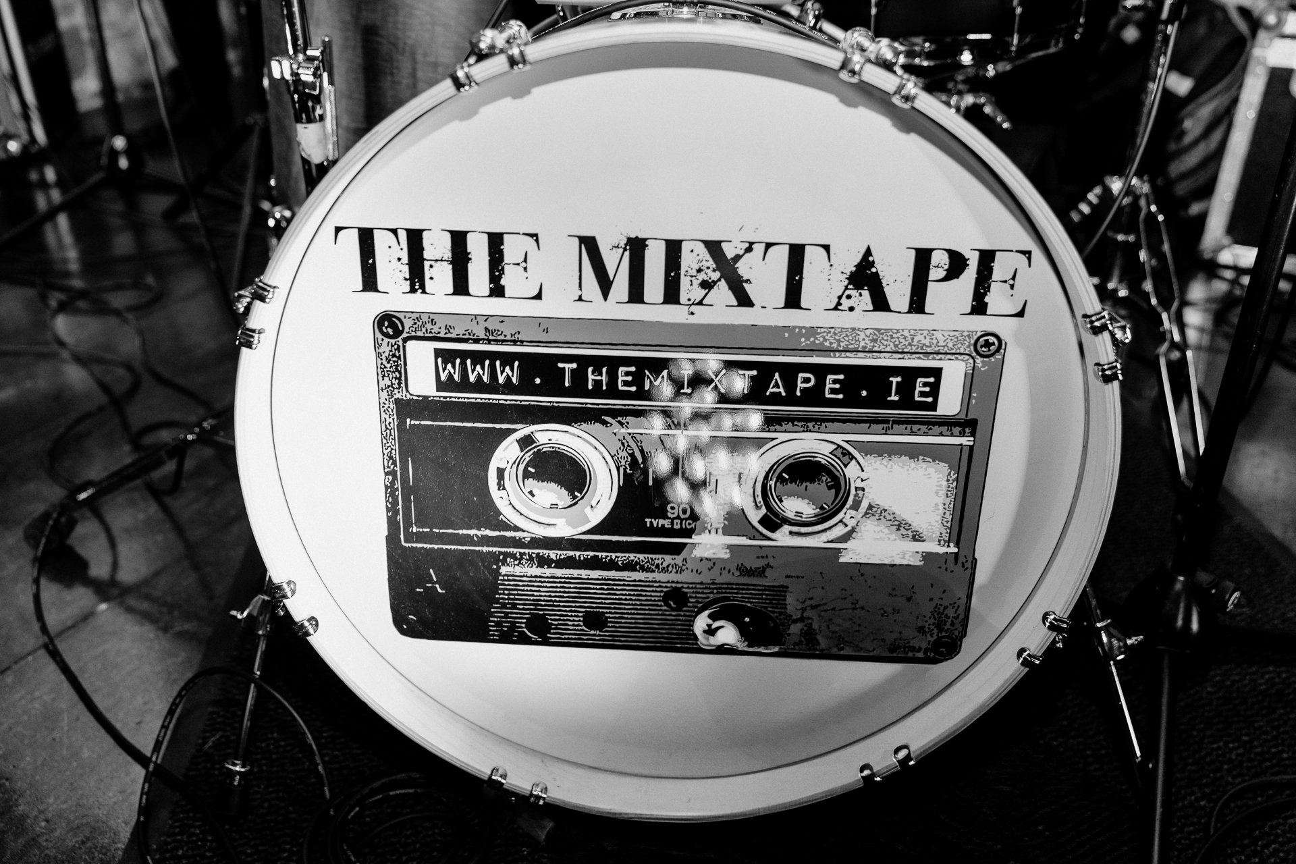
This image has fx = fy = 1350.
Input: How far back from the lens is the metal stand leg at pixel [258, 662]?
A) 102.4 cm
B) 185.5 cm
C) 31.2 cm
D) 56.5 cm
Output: A
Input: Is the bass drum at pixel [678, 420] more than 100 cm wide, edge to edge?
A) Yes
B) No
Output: B
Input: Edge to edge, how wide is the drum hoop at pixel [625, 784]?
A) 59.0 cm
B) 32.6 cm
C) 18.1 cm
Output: A
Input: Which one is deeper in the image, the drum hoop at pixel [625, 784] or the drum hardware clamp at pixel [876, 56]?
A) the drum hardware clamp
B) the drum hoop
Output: B
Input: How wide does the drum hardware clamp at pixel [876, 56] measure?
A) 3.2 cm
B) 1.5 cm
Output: A
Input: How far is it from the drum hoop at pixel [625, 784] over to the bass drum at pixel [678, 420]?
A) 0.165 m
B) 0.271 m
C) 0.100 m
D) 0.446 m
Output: B
